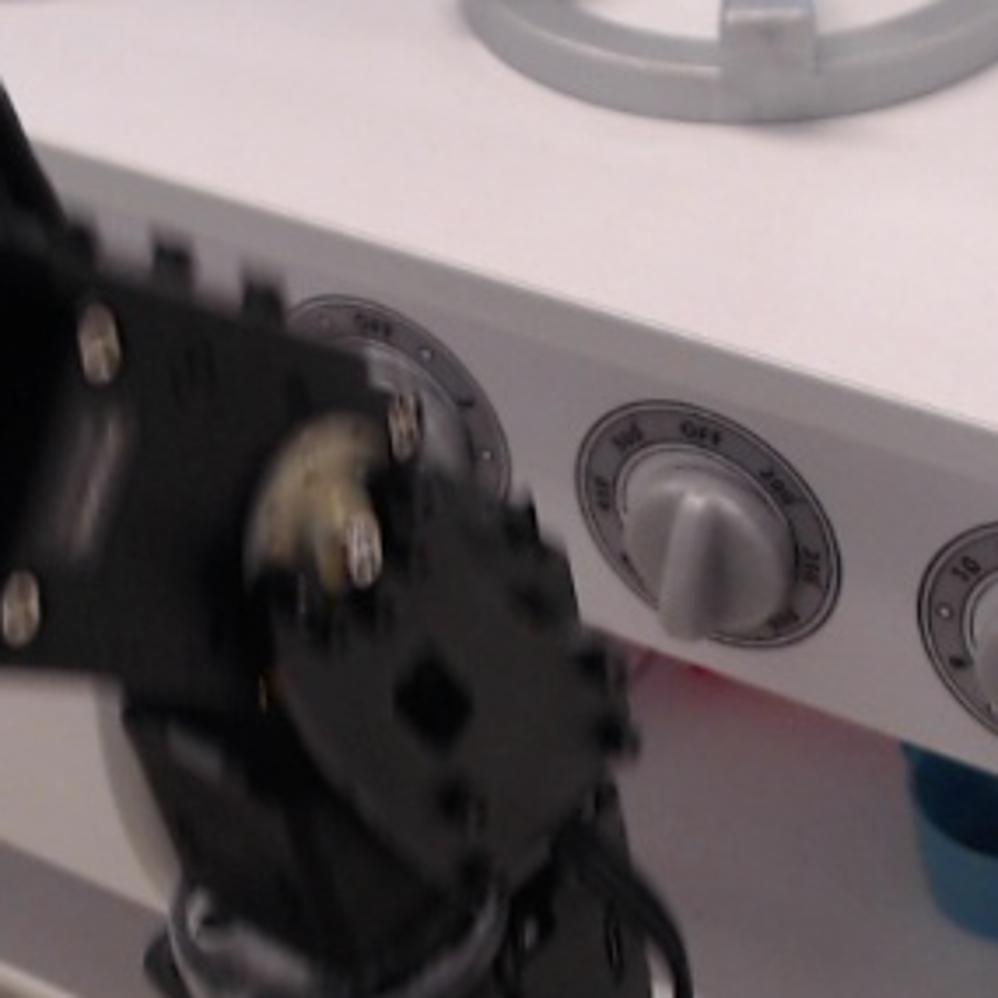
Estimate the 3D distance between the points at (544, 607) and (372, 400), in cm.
4.3
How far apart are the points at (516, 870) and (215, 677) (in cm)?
6.2
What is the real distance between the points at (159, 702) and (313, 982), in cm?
3.7
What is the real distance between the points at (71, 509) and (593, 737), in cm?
7.8
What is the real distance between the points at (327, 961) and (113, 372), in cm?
8.2
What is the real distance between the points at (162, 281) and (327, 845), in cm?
6.8
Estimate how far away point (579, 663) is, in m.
0.23
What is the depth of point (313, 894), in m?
0.23
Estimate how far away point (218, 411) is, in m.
0.18
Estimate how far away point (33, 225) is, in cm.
18.0
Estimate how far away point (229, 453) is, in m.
0.18
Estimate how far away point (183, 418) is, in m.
0.18
